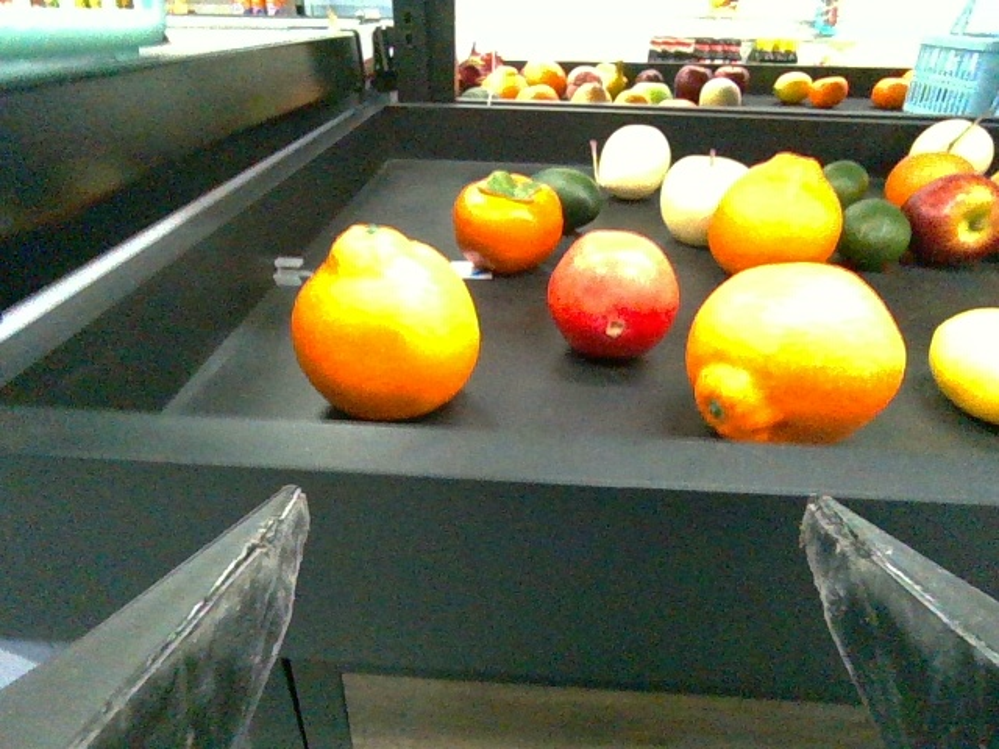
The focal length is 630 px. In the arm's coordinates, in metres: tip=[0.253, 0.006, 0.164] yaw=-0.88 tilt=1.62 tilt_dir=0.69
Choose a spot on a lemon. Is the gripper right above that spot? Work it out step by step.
Lemon: pixel (965, 339)
Spot straight below the gripper: (535, 699)
Offset right in the image ~ 0.227 m
Offset up in the image ~ 0.201 m
Image right, in the arm's axes = (cos(yaw), sin(yaw)) = (cos(-0.88), sin(-0.88)) = (0.637, -0.771)
Image up, in the arm's axes = (-sin(yaw), cos(yaw)) = (0.771, 0.637)
Move = offset right * image right + offset up * image up = 0.227 * (0.637, -0.771) + 0.201 * (0.771, 0.637) = (0.300, -0.047) m
New position = tip + move = (0.253, 0.006) + (0.300, -0.047) = (0.553, -0.041) m
Distance to move = sqrt(0.300**2 + (-0.047)**2) = 0.304 m
Lined up (within 0.02 m)? 0.304 >= 0.02, so no
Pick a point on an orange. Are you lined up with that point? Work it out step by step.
Orange: pixel (796, 347)
Spot straight below the gripper: (535, 699)
Offset right in the image ~ 0.113 m
Offset up in the image ~ 0.148 m
Image right, in the arm's axes = (cos(yaw), sin(yaw)) = (cos(-0.88), sin(-0.88)) = (0.637, -0.771)
Image up, in the arm's axes = (-sin(yaw), cos(yaw)) = (0.771, 0.637)
Move = offset right * image right + offset up * image up = 0.113 * (0.637, -0.771) + 0.148 * (0.771, 0.637) = (0.186, 0.007) m
New position = tip + move = (0.253, 0.006) + (0.186, 0.007) = (0.439, 0.013) m
Distance to move = sqrt(0.186**2 + 0.007**2) = 0.186 m
Lined up (within 0.02 m)? 0.186 >= 0.02, so no
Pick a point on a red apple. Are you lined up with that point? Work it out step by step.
Red apple: pixel (612, 284)
Spot straight below the gripper: (535, 699)
Offset right in the image ~ 0.056 m
Offset up in the image ~ 0.243 m
Image right, in the arm's axes = (cos(yaw), sin(yaw)) = (cos(-0.88), sin(-0.88)) = (0.637, -0.771)
Image up, in the arm's axes = (-sin(yaw), cos(yaw)) = (0.771, 0.637)
Move = offset right * image right + offset up * image up = 0.056 * (0.637, -0.771) + 0.243 * (0.771, 0.637) = (0.223, 0.112) m
New position = tip + move = (0.253, 0.006) + (0.223, 0.112) = (0.476, 0.118) m
Distance to move = sqrt(0.223**2 + 0.112**2) = 0.250 m
Lined up (within 0.02 m)? 0.250 >= 0.02, so no
